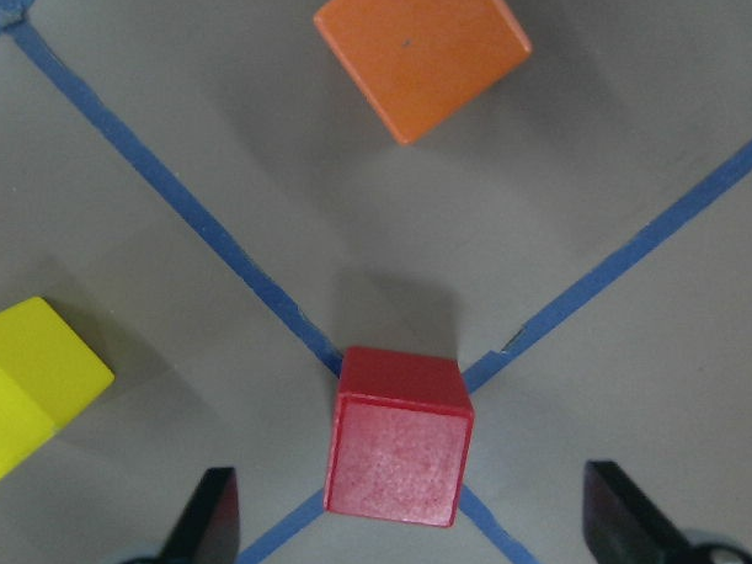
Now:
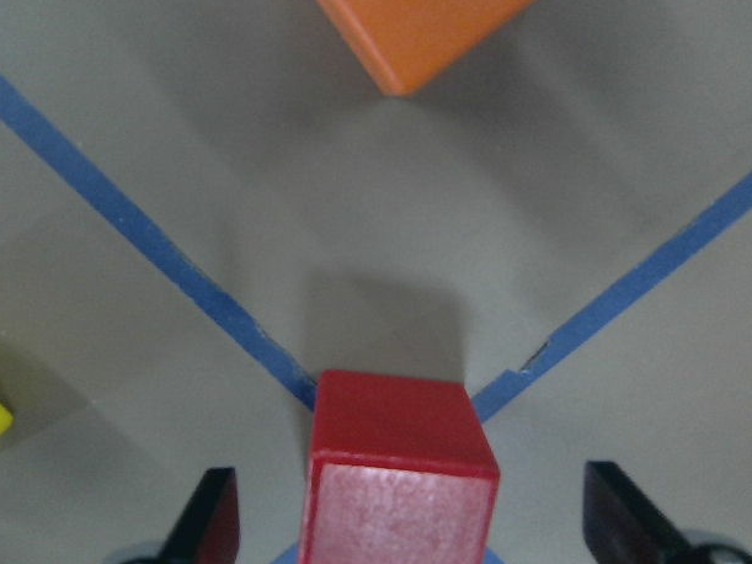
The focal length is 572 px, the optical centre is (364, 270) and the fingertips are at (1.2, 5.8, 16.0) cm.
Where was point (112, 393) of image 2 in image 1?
[190, 360]
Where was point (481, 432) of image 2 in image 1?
[464, 390]
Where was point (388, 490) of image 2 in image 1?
[392, 424]
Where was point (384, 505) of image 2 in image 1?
[389, 434]
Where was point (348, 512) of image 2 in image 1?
[363, 439]
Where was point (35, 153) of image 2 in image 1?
[145, 180]
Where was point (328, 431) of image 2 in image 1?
[350, 380]
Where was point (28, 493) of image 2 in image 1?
[120, 437]
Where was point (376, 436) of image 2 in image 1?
[385, 384]
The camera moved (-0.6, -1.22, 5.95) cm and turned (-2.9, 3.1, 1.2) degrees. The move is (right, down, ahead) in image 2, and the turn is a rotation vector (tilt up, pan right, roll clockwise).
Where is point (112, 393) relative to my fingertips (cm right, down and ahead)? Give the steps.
In image 1: (190, 360)
Lens distortion: small
Corrected for the turn = (190, 360) rotated by (2.9, -3.1, -1.2) degrees = (159, 336)
Disparity in y = 336 - 393 = -57 px
Pixels from centre = 336 - 270 = 66 px
Depth = (focal length * move down - pixels from centre * move ahead) / disparity = (572 * (-1.22) - 66 * 5.95) / (-57) = (-697.84 - 392.7) / (-57) = -1090.54 / (-57) = 19.1 cm
Right of the camera = (x - centre x) * depth / focal length = (112 - 364) * 19.1 / 572 = -8.4 cm
Down from the camera = (y - centre y) * depth / focal length = (393 - 270) * 19.1 / 572 = 4.1 cm
Offset = (right, down, depth) - fingertips = (-8.4, 4.1, 19.1) - (1.2, 5.8, 16.0) = (-9.6, -1.7, 3.1) cm
If I closed now, would that point be between the fingertips? no
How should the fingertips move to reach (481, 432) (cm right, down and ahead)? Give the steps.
In image 1: (464, 390)
Lens distortion: small
Corrected for the turn = (464, 390) rotated by (2.9, -3.1, -1.2) degrees = (434, 357)
Disparity in y = 357 - 432 = -75 px
Pixels from centre = 357 - 270 = 87 px
Depth = (focal length * move down - pixels from centre * move ahead) / disparity = (572 * (-1.22) - 87 * 5.95) / (-75) = (-697.84 - 517.65) / (-75) = -1215.49 / (-75) = 16.2 cm
Right of the camera = (x - centre x) * depth / focal length = (481 - 364) * 16.2 / 572 = 3.3 cm
Down from the camera = (y - centre y) * depth / focal length = (432 - 270) * 16.2 / 572 = 4.6 cm
Offset = (right, down, depth) - fingertips = (3.3, 4.6, 16.2) - (1.2, 5.8, 16.0) = (2.1, -1.2, 0.2) cm
If I closed now, would that point be between the fingertips? maybe
